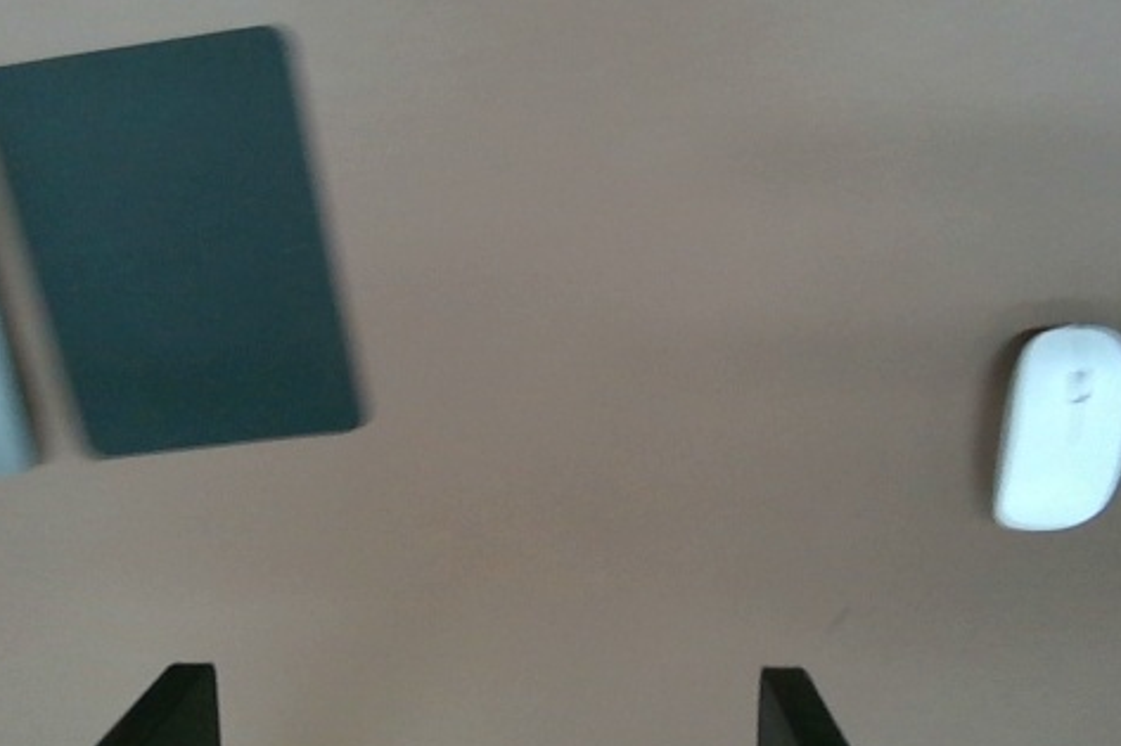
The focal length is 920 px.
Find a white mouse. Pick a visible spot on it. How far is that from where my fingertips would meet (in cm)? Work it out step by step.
Where the fingertips would meet: pixel (487, 717), depth ≈ 16.4 cm
White mouse: pixel (1067, 432), depth ≈ 46.5 cm
Ahead = object depth − fingertip depth = 46.5 − 16.4 = 30.1 cm
Right of the fingertips ≈ 27.6 cm
Down from the fingertips ≈ -3.1 cm
Total distance = √(ahead² + right² + down²) = √(30.1² + 27.6² + (-3.1)²) = 41.0 cm
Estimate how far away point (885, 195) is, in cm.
44.9
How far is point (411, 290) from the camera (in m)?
0.471
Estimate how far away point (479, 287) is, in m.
0.470
